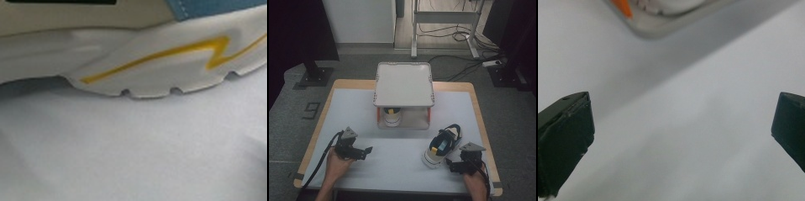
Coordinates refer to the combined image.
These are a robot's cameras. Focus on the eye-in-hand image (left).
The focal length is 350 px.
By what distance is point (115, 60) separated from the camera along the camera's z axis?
0.277 ft

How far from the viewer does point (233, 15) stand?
0.094 meters

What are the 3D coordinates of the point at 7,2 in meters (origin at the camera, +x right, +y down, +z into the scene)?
(-0.024, -0.019, 0.065)

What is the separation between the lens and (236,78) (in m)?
0.115

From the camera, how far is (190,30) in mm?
86

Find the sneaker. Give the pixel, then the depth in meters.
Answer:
[63,12], 0.067 meters

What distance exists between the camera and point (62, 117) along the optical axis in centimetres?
10.2

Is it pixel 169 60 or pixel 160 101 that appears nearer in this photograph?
pixel 169 60

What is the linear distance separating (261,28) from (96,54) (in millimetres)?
49

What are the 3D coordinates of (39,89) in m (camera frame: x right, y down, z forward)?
(-0.029, -0.003, 0.105)

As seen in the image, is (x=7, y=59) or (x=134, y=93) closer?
(x=7, y=59)

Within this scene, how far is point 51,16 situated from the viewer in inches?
2.62

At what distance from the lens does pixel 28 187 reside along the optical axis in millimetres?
92

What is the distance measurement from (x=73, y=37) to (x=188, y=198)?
0.173ft

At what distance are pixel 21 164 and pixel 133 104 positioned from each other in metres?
0.037

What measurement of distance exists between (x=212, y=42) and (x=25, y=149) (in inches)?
2.30

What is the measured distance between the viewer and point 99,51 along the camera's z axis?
8.0 centimetres
